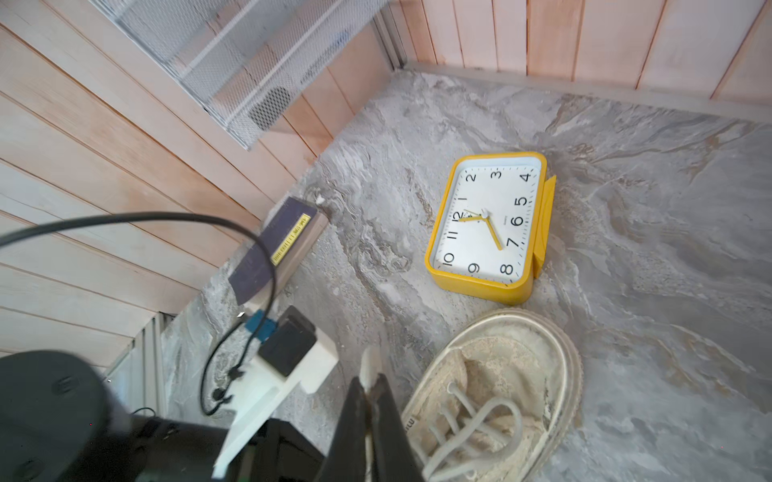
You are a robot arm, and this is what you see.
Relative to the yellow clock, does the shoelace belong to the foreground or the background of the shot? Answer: the foreground
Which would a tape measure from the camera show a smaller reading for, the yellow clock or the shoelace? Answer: the shoelace
